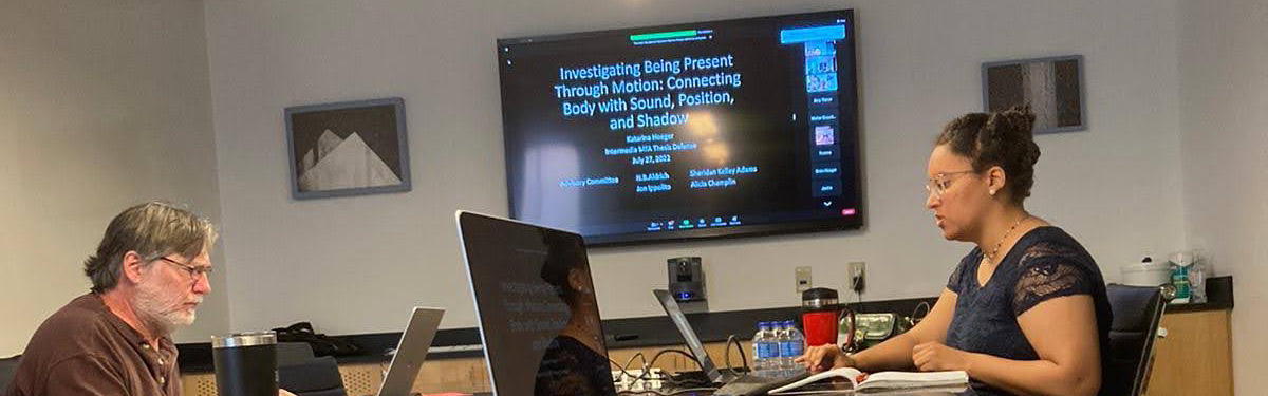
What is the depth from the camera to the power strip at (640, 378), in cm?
281.3
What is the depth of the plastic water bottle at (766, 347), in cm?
293.0
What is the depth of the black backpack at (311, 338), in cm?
511.3
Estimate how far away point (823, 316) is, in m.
2.98
